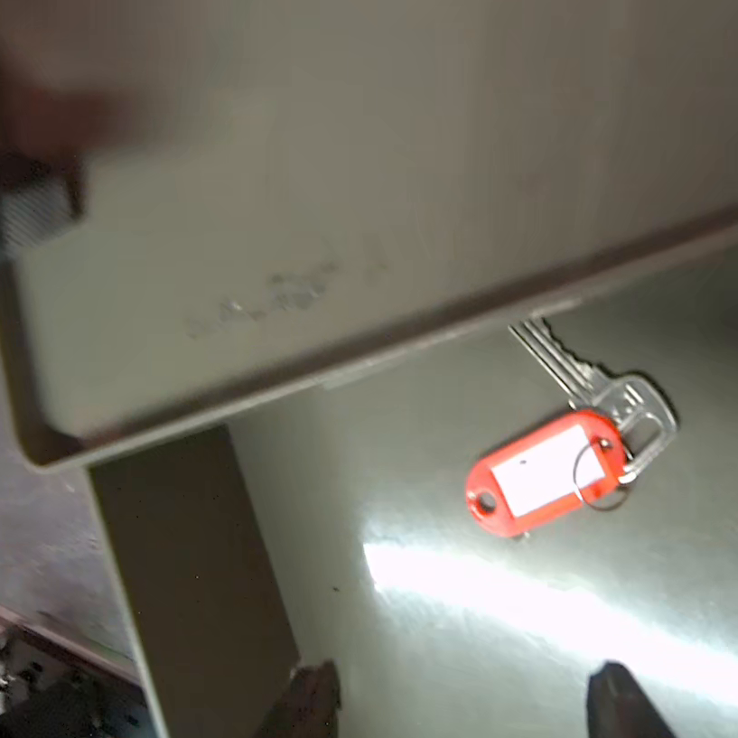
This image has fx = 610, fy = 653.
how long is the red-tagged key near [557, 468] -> 0.049 m
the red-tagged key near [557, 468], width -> 0.022 m
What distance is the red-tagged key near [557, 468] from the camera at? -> 0.166 m
